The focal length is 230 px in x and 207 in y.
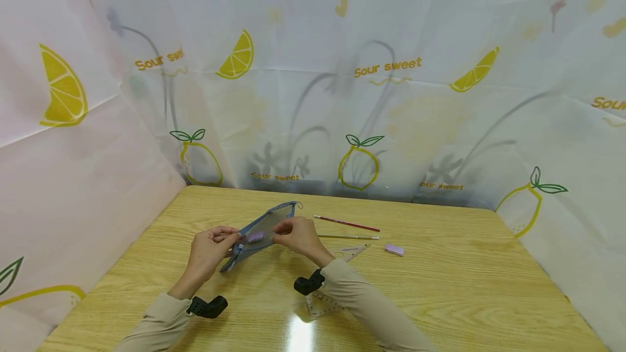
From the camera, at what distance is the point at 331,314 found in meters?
0.44

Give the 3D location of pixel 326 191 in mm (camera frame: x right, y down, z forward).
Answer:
(26, 64, 834)

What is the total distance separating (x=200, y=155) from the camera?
0.74m

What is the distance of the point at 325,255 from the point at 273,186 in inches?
17.99

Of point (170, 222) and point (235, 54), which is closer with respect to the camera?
point (235, 54)

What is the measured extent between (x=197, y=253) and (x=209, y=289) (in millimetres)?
119

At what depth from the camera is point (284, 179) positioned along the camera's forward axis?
2.644 feet

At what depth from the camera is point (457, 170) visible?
753 millimetres

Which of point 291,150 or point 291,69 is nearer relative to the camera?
point 291,69

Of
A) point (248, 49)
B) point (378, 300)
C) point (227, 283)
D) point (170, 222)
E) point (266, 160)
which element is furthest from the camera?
point (266, 160)

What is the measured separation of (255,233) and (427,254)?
42.5 cm

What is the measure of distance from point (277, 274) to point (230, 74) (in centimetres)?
52.7

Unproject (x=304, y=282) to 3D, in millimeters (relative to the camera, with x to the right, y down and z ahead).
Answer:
(-25, 211, 410)

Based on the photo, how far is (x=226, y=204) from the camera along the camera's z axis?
2.215 feet

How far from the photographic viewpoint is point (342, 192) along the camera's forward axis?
2.752ft

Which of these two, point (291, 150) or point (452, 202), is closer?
point (291, 150)

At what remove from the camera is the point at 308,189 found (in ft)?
2.76

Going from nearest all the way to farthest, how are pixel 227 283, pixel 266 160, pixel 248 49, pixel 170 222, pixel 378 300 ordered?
pixel 378 300
pixel 227 283
pixel 248 49
pixel 170 222
pixel 266 160

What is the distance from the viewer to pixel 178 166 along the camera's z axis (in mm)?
770

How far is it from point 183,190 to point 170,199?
0.07 meters

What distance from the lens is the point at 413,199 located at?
2.744ft

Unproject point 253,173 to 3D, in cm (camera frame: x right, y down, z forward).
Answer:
(-22.7, -0.8, 79.1)

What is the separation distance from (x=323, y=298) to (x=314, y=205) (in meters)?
0.28
